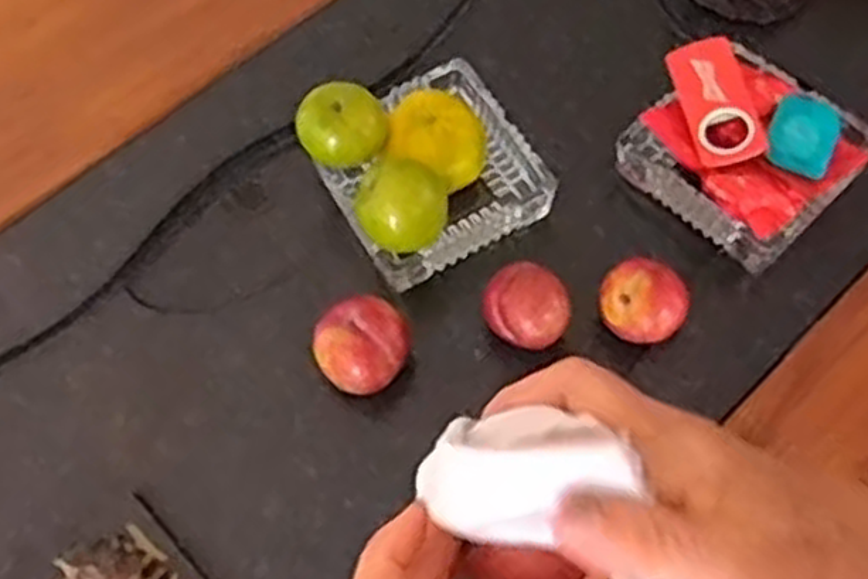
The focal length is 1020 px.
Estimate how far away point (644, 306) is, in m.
0.577
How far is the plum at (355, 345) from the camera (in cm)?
59.0
